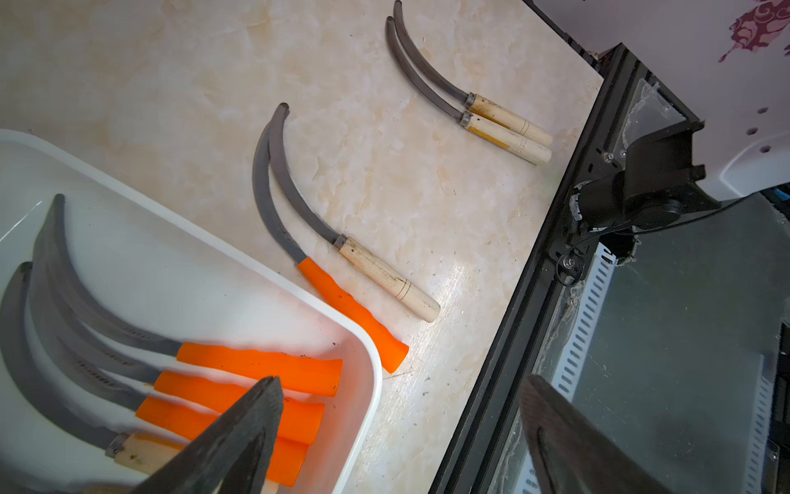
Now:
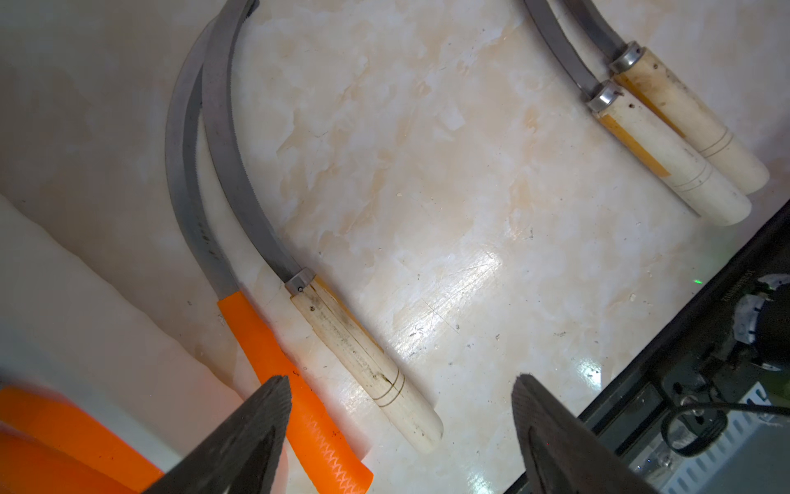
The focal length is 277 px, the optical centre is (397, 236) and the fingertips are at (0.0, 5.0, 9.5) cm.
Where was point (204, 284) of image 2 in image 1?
[287, 257]
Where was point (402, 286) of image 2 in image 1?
[395, 236]
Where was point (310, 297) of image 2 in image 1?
[350, 244]
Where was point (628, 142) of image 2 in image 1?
[484, 136]
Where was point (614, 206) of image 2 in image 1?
[491, 168]
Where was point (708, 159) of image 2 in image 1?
[523, 135]
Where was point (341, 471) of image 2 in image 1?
[392, 344]
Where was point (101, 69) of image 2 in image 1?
[214, 159]
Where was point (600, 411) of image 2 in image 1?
[525, 283]
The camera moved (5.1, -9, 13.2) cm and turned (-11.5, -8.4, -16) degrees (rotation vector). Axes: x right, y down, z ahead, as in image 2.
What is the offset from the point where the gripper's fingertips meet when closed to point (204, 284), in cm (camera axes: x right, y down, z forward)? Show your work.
In image 1: (287, 257)
Lens distortion: small
Corrected for the turn = (287, 257) rotated by (11.5, 8.4, 16) degrees = (336, 177)
Disparity in x = 336 - 204 = 132 px
Pixels from centre = 336 - 397 = -61 px
Depth = (focal length * move right - pixels from centre * move ahead) / disparity = (277 * 5.1 - (-61) * 13.2) / 132 = (1412.7 - (-805.2)) / 132 = 2217.9 / 132 = 16.8 cm
Right of the camera = (x - centre x) * depth / focal length = (204 - 397) * 16.8 / 277 = -11.7 cm
Down from the camera = (y - centre y) * depth / focal length = (284 - 236) * 16.8 / 277 = 2.9 cm
Offset = (right, down, depth) - fingertips = (-11.7, 2.9, 16.8) - (0.0, 5.0, 9.5) = (-11.7, -2.1, 7.3) cm
Would the fingertips close on that exact spot? no
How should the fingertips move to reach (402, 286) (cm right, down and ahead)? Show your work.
In image 1: (395, 236)
Lens distortion: small
Corrected for the turn = (395, 236) rotated by (11.5, 8.4, 16) degrees = (444, 185)
Disparity in y = 185 - 286 = -101 px
Pixels from centre = 185 - 236 = -51 px
Depth = (focal length * move down - pixels from centre * move ahead) / disparity = (277 * (-9) - (-51) * 13.2) / (-101) = (-2493 - (-673.2)) / (-101) = -1819.8 / (-101) = 18.0 cm
Right of the camera: about 0.3 cm
Down from the camera: about 3.1 cm
Offset = (right, down, depth) - fingertips = (0.3, 3.1, 18.0) - (0.0, 5.0, 9.5) = (0.3, -1.9, 8.5) cm
Would the fingertips close on that exact spot? no
